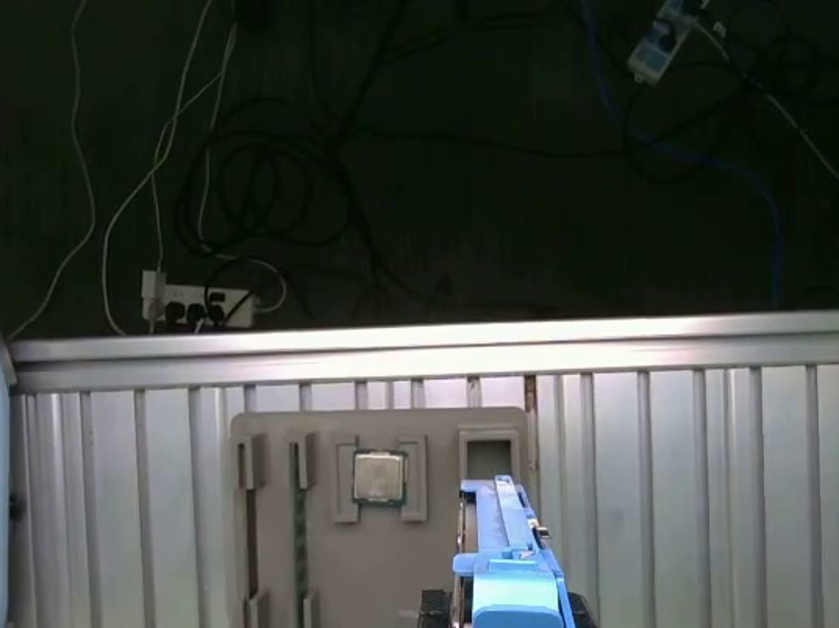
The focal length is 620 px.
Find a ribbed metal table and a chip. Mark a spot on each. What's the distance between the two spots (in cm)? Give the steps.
Ribbed metal table: pixel (752, 513), depth ≈ 43.9 cm
Chip: pixel (378, 477), depth ≈ 41.8 cm
Offset in the image plane ≈ 26.5 cm
Depth offset = 43.9 − 41.8 = 2.1 cm
Total distance = √(offset in the image plane² + depth offset²) = √(26.5² + 2.1²) = 26.6 cm
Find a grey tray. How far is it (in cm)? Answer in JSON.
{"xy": [277, 530], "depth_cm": 42.8}
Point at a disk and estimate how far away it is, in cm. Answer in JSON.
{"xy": [505, 536], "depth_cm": 16.3}
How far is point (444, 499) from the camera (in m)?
0.428
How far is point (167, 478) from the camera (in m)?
0.440
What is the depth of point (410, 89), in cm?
127.3
